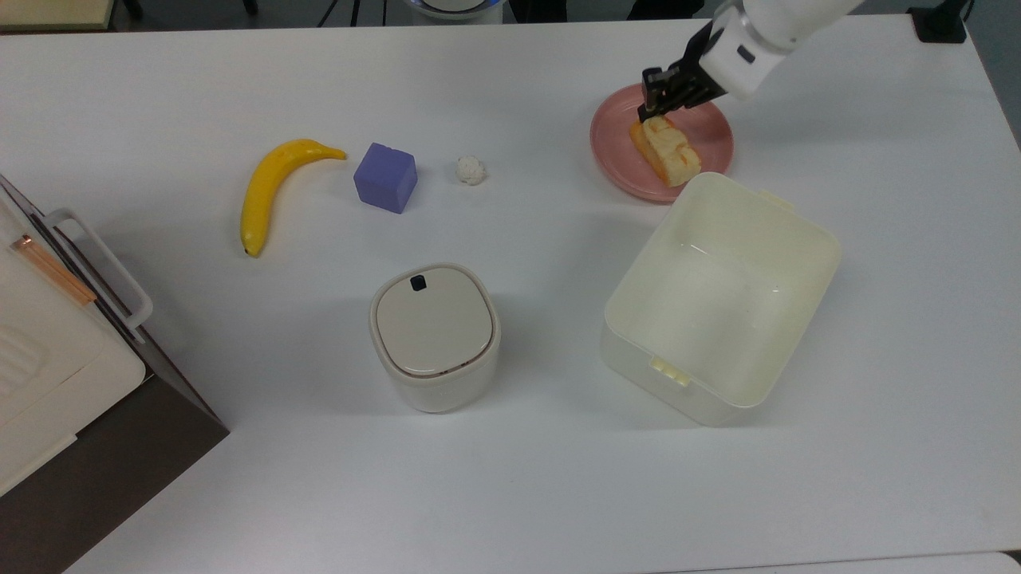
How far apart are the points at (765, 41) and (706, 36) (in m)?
0.08
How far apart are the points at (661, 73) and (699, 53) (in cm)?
5.1
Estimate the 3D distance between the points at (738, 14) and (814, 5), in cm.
7.7
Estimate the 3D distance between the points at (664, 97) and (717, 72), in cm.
15.0
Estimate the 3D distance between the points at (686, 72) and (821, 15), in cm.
16.7
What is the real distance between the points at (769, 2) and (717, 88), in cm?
12.6
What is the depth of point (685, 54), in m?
0.81
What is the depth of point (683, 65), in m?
0.81
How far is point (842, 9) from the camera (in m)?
0.67
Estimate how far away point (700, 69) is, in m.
0.79
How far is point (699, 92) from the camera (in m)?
0.85
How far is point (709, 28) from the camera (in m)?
0.78
